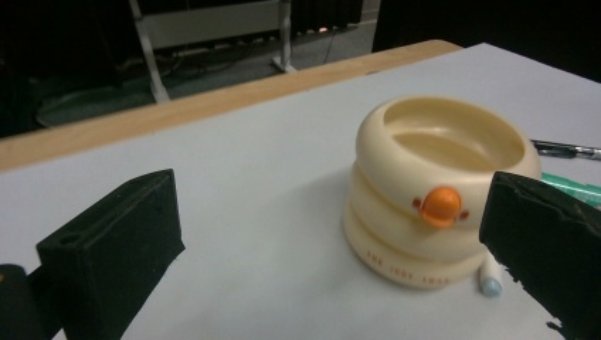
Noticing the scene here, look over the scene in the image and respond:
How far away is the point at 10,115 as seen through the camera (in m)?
1.164

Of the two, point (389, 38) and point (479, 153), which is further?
point (389, 38)

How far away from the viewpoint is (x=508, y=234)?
77mm

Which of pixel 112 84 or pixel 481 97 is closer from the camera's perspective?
pixel 481 97

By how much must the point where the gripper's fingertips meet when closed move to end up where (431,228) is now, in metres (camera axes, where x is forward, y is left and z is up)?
(0.052, -0.061, -0.024)

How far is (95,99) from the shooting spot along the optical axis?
5.274 feet

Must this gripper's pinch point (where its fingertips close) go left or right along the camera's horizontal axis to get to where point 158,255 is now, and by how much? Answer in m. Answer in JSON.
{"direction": "left", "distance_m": 0.045}

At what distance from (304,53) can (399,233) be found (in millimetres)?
2156

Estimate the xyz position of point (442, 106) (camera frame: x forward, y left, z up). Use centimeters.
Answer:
(20.8, -9.7, 4.3)

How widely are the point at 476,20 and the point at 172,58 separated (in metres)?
1.653

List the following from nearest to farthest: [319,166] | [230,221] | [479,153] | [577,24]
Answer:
[479,153], [230,221], [319,166], [577,24]

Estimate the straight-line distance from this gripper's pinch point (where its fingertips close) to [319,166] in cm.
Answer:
18.7

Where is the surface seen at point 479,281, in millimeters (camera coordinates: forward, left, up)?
(211, -124, -77)

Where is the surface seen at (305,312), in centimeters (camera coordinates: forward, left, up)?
(19.5, -0.3, -9.0)

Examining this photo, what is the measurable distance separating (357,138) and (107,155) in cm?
25.6

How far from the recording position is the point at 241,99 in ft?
1.418

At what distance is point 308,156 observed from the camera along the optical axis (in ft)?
1.018

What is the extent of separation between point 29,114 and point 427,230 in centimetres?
178.1

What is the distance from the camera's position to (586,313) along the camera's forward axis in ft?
0.198

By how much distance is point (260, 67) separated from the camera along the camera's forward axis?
6.336 ft

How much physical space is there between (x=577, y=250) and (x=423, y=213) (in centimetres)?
9.2

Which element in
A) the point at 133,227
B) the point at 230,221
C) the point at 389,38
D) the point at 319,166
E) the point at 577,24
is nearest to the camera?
the point at 133,227

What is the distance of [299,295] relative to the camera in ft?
0.667

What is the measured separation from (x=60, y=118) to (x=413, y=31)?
1618 mm

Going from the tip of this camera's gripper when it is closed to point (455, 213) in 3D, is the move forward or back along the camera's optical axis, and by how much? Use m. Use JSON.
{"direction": "forward", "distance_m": 0.034}

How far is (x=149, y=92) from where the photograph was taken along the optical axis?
1672 millimetres

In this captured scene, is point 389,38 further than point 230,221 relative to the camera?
Yes
